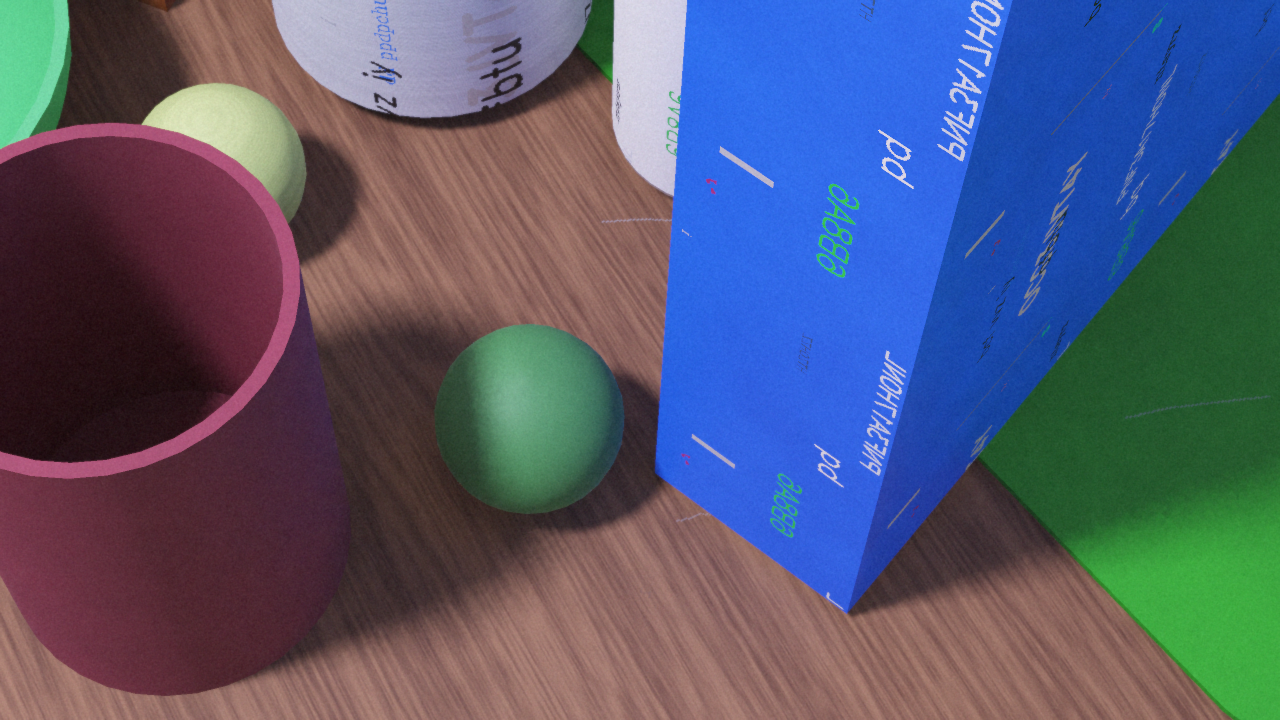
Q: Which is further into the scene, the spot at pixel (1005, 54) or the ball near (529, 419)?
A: That would be the ball near (529, 419).
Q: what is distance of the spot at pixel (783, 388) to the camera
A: Estimated at 41.7 cm.
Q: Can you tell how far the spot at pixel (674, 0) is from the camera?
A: About 45.8 cm.
